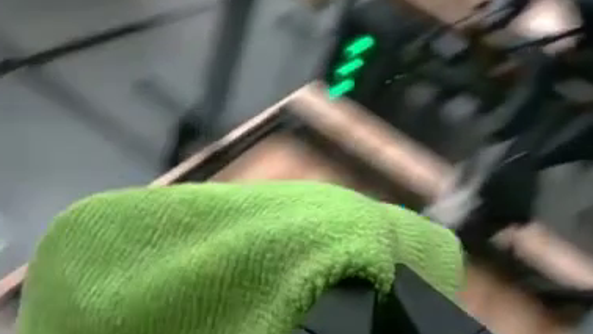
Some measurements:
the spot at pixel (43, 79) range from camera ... 213.9 cm.
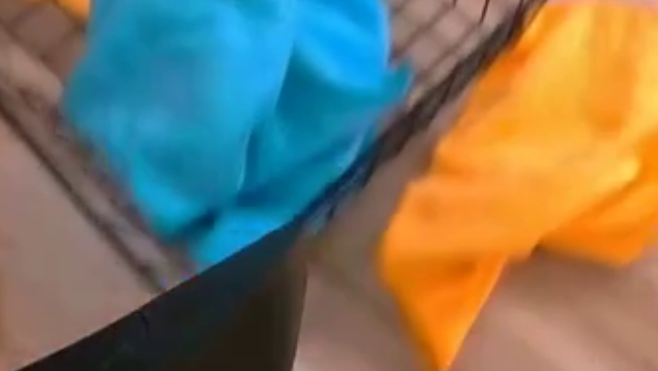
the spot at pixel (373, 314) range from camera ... 39.2 cm.
